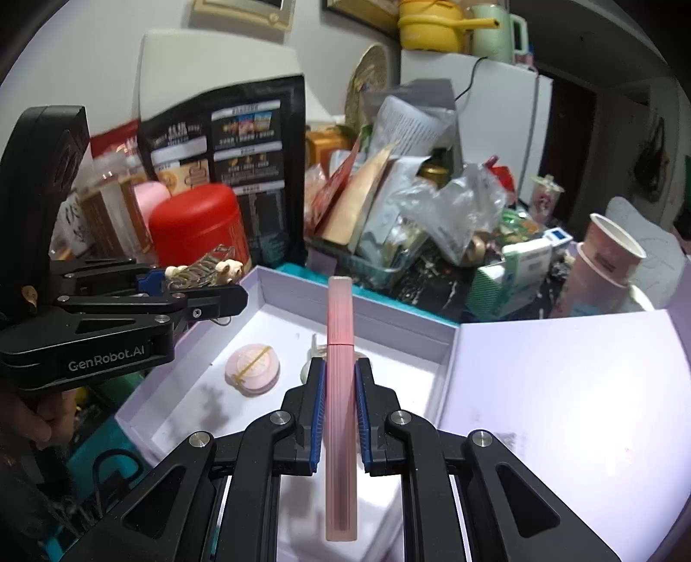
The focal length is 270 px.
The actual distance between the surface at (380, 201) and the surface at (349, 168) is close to six centimetres.
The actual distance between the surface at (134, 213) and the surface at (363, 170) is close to twenty-eight centimetres.
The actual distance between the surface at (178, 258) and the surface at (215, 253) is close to ten centimetres.
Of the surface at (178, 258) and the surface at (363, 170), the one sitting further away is the surface at (363, 170).
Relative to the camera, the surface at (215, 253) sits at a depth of sixteen centimetres.
